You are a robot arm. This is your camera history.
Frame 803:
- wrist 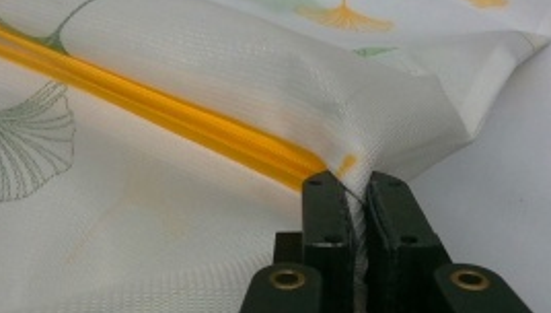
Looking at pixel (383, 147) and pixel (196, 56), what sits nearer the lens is pixel (383, 147).
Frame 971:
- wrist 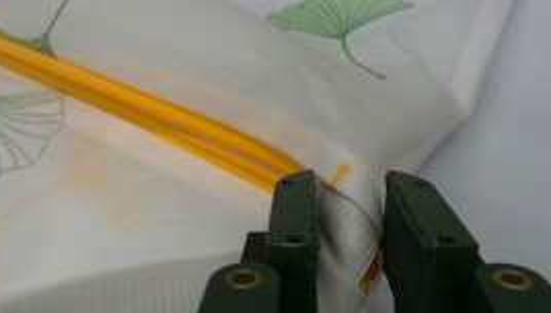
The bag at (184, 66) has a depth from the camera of 148 millimeters.
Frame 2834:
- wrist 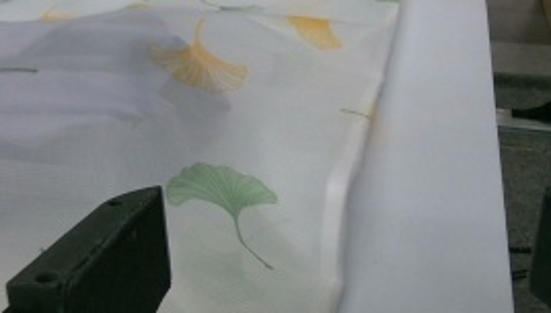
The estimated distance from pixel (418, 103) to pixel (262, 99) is 102 millimeters.
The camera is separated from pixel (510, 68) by 1383 millimeters.
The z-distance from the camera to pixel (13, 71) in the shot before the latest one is 168 millimeters.
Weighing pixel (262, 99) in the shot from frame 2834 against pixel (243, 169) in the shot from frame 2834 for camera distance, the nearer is pixel (243, 169) in the shot from frame 2834.
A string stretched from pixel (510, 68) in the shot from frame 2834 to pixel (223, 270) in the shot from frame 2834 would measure 1449 millimeters.
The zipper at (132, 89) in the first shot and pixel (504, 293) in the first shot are 124 millimeters apart.
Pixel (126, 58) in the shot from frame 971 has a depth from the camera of 158 millimeters.
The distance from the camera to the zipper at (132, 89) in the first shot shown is 149 millimeters.
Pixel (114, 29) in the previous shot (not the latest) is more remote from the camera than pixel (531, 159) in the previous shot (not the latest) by 25 millimeters.
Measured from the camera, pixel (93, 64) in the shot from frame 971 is 162 millimeters away.
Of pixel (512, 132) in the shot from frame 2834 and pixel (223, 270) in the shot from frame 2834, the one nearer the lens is pixel (223, 270) in the shot from frame 2834.
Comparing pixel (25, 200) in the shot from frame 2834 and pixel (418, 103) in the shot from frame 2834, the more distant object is pixel (418, 103) in the shot from frame 2834.
